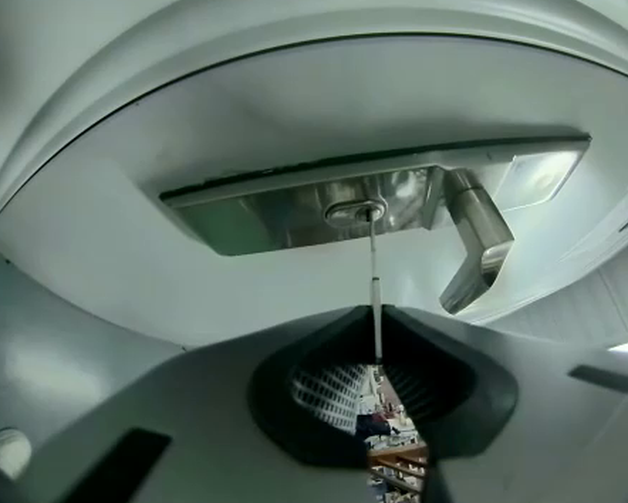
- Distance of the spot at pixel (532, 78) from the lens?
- 4.6 cm
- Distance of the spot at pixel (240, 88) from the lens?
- 7.1 cm
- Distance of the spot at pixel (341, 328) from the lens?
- 8.9 cm
